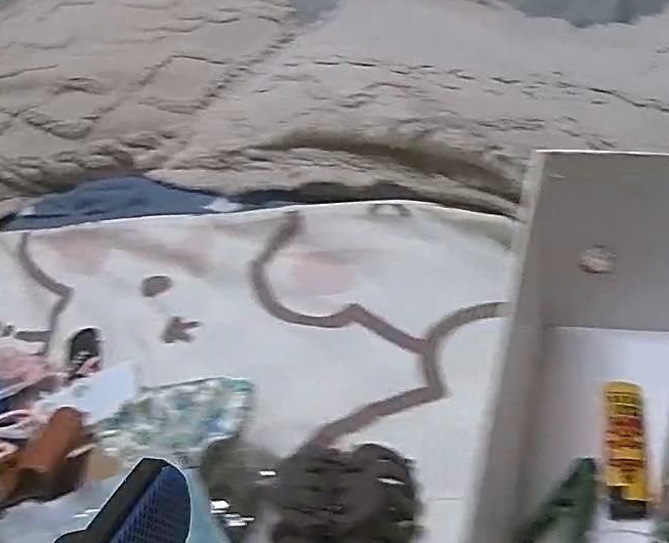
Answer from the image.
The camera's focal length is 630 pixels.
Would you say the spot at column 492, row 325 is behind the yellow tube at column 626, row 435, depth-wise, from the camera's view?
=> yes
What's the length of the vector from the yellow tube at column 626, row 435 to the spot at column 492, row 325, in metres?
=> ~0.114 m
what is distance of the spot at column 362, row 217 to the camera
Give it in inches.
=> ~17.2 in
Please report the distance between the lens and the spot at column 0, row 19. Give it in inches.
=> ~28.4 in
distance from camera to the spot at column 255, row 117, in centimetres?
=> ~55.2 cm
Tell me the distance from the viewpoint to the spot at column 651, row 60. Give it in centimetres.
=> ~44.3 cm
